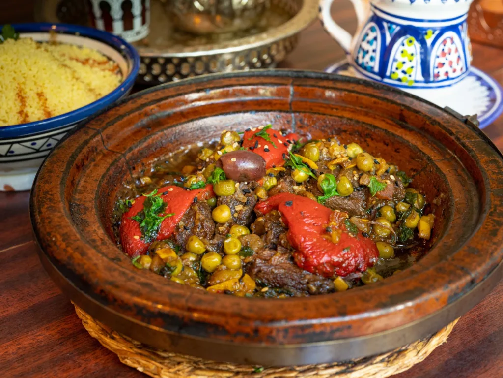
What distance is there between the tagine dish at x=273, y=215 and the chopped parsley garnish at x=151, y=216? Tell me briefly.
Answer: 6.7 centimetres or so.
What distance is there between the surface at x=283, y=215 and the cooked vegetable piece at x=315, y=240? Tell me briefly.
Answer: 2.4 centimetres or so.
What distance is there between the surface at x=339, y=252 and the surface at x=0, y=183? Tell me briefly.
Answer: 25.8 centimetres or so.
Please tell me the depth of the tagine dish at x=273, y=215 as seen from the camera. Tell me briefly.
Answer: About 41.1 centimetres.
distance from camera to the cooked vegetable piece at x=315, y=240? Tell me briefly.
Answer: Roughly 38.8 centimetres.
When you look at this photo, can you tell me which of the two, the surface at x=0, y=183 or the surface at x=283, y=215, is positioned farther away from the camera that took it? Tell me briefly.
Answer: The surface at x=0, y=183 sits farther back.
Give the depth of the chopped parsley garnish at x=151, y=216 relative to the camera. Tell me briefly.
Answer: Close to 41.4 centimetres.
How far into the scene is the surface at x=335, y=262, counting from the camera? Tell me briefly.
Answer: The camera is 38.4 centimetres from the surface at x=335, y=262.
